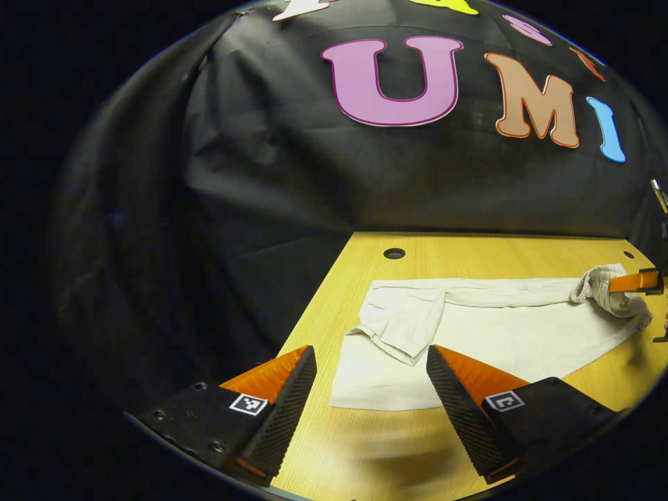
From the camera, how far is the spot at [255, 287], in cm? 66.4 centimeters
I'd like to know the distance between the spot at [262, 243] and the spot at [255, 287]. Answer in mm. 160 millimeters
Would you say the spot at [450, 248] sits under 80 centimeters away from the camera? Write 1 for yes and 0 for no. 1
